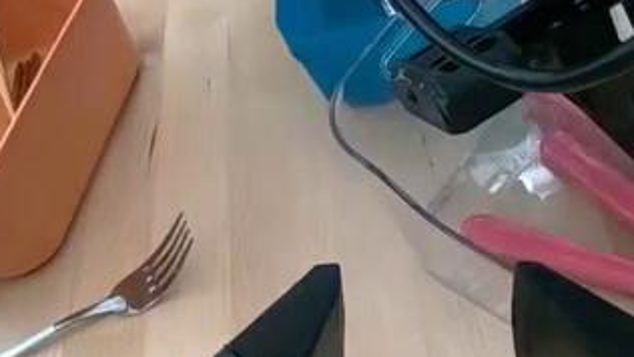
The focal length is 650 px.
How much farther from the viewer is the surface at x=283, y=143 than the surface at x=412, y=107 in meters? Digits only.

0.144

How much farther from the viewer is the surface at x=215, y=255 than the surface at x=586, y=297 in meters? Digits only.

0.265

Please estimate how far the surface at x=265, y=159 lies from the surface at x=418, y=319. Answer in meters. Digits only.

0.136

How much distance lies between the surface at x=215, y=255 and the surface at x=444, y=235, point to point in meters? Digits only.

0.123

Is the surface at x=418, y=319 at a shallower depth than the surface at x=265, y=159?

yes

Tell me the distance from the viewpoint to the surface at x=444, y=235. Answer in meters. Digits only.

0.320

